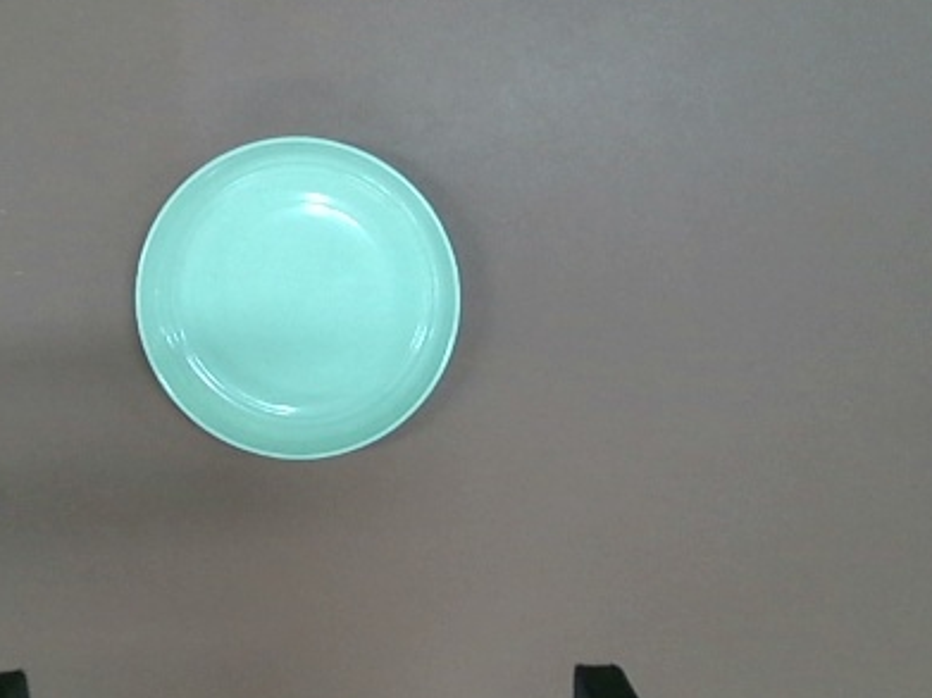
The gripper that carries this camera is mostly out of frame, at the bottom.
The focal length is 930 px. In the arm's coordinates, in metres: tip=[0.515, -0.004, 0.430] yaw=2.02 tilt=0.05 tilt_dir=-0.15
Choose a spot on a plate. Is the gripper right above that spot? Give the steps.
Plate: at (296, 284)
Going straight down, the gripper lands at: (356, 339)
Offset right in the image ≈ -0.039 m
Offset up in the image ≈ 0.035 m
Image right, in the arm's axes = (cos(yaw), sin(yaw)) = (cos(2.02), sin(2.02)) = (-0.434, 0.901)
Image up, in the arm's axes = (-sin(yaw), cos(yaw)) = (-0.901, -0.434)
Move = offset right × image right + offset up × image up = -0.039 × (-0.434, 0.901) + 0.035 × (-0.901, -0.434) = (-0.015, -0.050) m
Target = tip + move = (0.515, -0.004) + (-0.015, -0.050) = (0.500, -0.054) m
Length of the move = √((-0.015)² + (-0.050)²) = 0.052 m
Lined up (within 0.02 m)? 0.052 ≥ 0.02, so no
